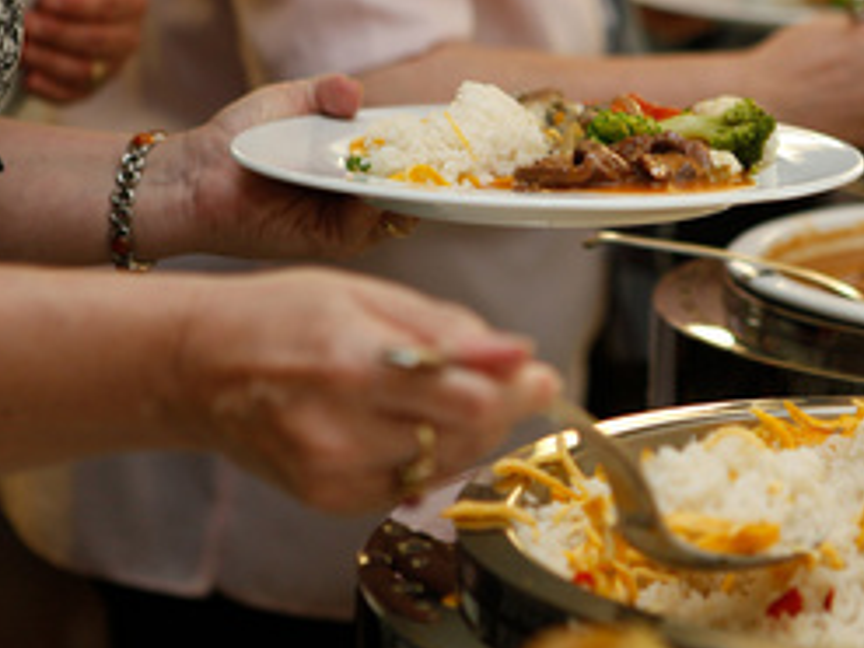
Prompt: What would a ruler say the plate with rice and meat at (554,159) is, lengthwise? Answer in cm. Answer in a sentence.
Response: The span of the plate with rice and meat at (554,159) along its longest direction is 27.4 centimetres.

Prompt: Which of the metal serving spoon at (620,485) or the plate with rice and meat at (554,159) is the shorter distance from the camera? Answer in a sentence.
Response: Of the metal serving spoon at (620,485) and the plate with rice and meat at (554,159), the lower depth value goes to the metal serving spoon.

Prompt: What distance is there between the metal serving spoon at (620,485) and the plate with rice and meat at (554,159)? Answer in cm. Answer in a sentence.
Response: Between the metal serving spoon at (620,485) and the plate with rice and meat at (554,159), the distance is 21.6 centimetres.

